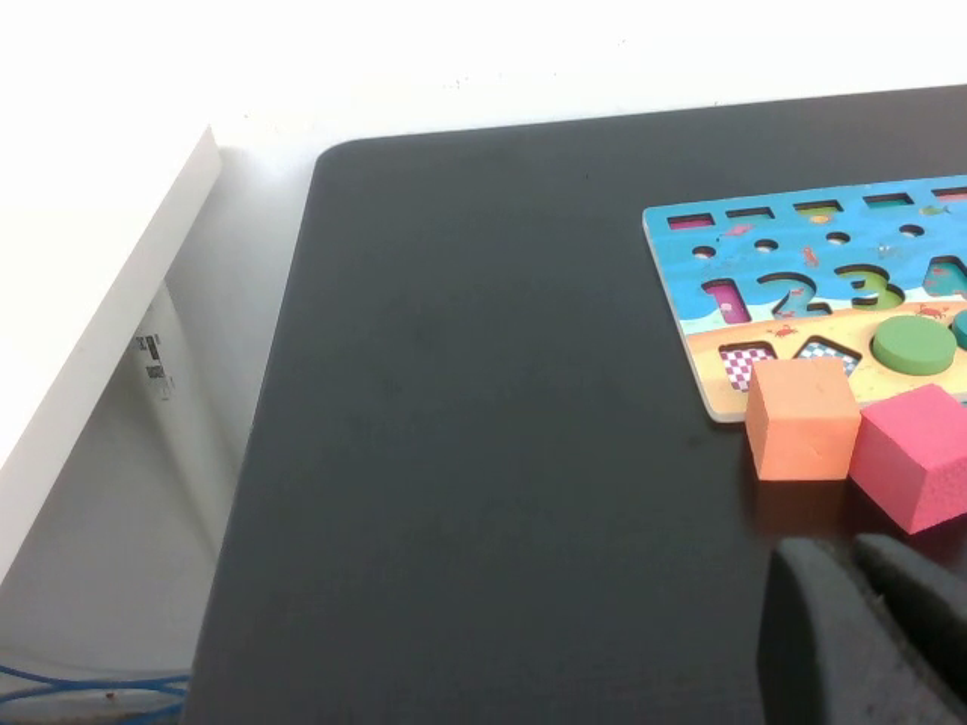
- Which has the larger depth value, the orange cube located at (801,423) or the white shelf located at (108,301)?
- The white shelf
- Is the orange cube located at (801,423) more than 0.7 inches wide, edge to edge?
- Yes
